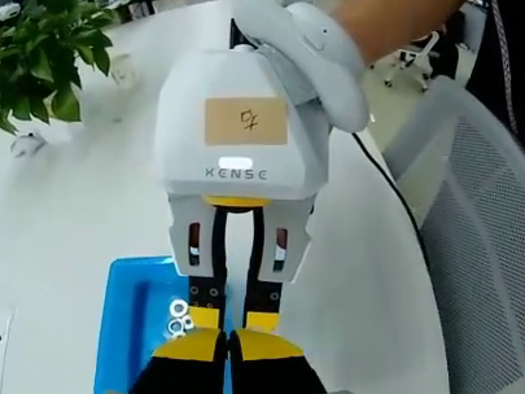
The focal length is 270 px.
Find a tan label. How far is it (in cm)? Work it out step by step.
Pixel: (236, 119)
Edge pixels: (206, 121), (287, 121)
Size in pixels = 287 - 206 = 81 px
Real size ≈ 2.6 cm
Depth = focal length × real size / size in pixels = 270 × 2.6 / 81 = 8.7 cm
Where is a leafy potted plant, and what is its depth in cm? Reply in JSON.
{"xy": [62, 23], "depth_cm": 36.0}
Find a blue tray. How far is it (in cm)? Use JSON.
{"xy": [144, 285], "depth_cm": 30.1}
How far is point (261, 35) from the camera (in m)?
0.083
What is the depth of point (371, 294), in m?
0.255
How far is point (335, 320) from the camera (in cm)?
24.8
